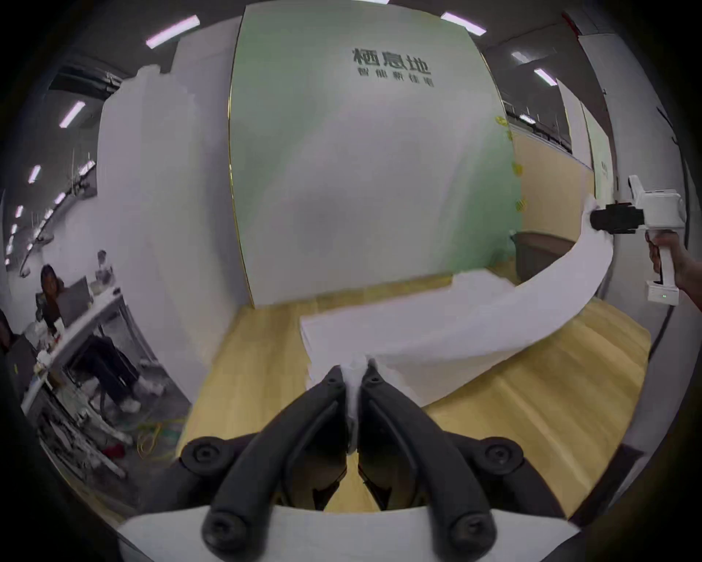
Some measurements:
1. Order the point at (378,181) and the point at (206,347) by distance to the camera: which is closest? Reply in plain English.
Between the point at (378,181) and the point at (206,347), the lens is nearest to the point at (206,347).
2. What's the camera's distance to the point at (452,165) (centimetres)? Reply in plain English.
The point at (452,165) has a depth from the camera of 61.1 centimeters.
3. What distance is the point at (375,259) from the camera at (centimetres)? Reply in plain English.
The z-distance from the camera to the point at (375,259) is 64.2 centimeters.
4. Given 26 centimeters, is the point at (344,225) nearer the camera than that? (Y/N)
N
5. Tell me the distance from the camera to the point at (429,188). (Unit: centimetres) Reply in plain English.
Along the camera's viewing axis, the point at (429,188) is 61.7 centimeters out.
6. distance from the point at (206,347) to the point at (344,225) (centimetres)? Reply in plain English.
Straight-line distance, the point at (206,347) to the point at (344,225): 48.4 centimeters.
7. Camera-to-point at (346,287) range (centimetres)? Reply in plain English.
The camera sees the point at (346,287) at a depth of 64.7 centimeters.
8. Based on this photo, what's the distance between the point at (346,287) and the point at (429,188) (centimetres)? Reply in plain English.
The distance of the point at (346,287) from the point at (429,188) is about 42.8 centimeters.
